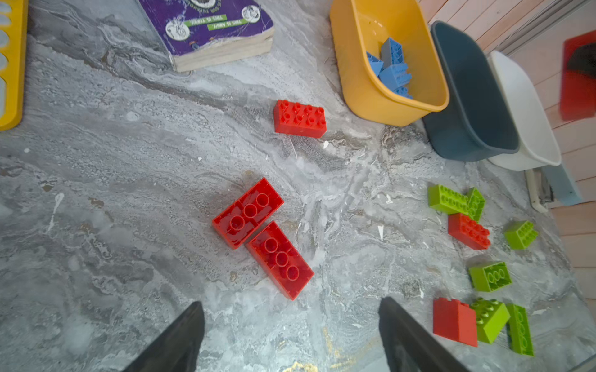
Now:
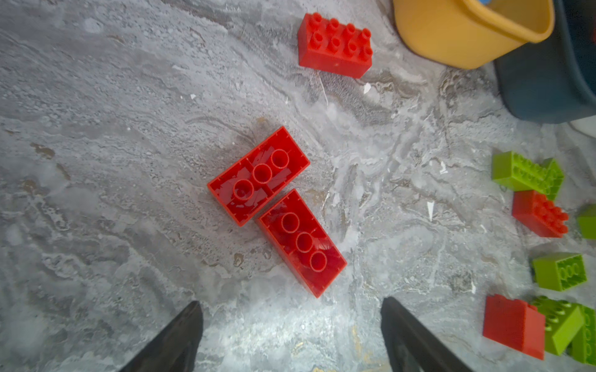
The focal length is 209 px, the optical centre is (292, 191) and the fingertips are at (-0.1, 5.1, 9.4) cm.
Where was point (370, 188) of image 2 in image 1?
[332, 217]
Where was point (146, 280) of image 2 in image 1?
[165, 294]
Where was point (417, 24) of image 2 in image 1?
[358, 101]
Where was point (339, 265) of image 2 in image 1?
[308, 275]
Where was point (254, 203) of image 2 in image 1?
[244, 233]
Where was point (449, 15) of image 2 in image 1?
[375, 97]
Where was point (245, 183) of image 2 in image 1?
[238, 218]
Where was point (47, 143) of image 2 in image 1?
[99, 197]
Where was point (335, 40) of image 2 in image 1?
[298, 116]
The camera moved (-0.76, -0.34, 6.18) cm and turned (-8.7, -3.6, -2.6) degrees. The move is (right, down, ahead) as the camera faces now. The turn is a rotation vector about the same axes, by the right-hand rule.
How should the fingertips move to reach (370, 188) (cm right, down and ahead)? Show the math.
In image 1: (332, 217)
Lens distortion: small
Corrected for the turn = (332, 217) rotated by (8.7, 3.6, 2.6) degrees = (345, 187)
Shift in x = 345 - 370 = -25 px
Pixels from centre = 345 - 292 = 53 px
Depth = (focal length * move right - pixels from centre * move ahead) / shift = (209 * (-0.76) - 53 * 6.18) / (-25) = (-158.84 - 327.54) / (-25) = -486.38 / (-25) = 19.5 cm
Right of the camera = (x - centre x) * depth / focal length = (370 - 292) * 19.5 / 209 = 7.3 cm
Down from the camera = (y - centre y) * depth / focal length = (188 - 191) * 19.5 / 209 = -0.3 cm
Offset = (right, down, depth) - fingertips = (7.3, -0.3, 19.5) - (-0.1, 5.1, 9.4) = (7.4, -5.4, 10.1) cm
Is that point where the fingertips would close? no
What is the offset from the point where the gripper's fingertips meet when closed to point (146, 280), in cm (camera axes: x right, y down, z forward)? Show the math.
In image 1: (165, 294)
Lens distortion: small
Corrected for the turn = (165, 294) rotated by (8.7, 3.6, 2.6) degrees = (185, 249)
Shift in x = 185 - 146 = 39 px
Pixels from centre = 185 - 292 = -107 px
Depth = (focal length * move right - pixels from centre * move ahead) / shift = (209 * (-0.76) - (-107) * 6.18) / 39 = (-158.84 - (-661.26)) / 39 = 502.42 / 39 = 12.9 cm
Right of the camera ≈ -9.0 cm
Down from the camera ≈ 5.1 cm
Offset = (right, down, depth) - fingertips = (-9.0, 5.1, 12.9) - (-0.1, 5.1, 9.4) = (-8.9, 0.0, 3.5) cm
Is that point where the fingertips would close? no
